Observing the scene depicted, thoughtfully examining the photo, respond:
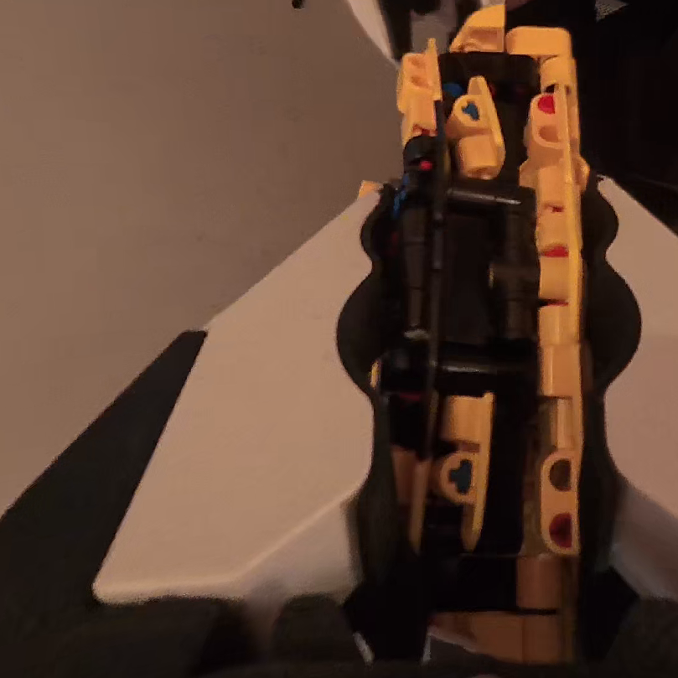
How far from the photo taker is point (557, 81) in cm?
12.1

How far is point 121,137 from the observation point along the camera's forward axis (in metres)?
0.389

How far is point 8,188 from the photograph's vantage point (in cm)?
37.8

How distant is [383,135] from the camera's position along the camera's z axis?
0.398 metres

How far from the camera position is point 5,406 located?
1.154 ft

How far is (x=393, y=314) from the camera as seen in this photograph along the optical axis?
0.107 meters
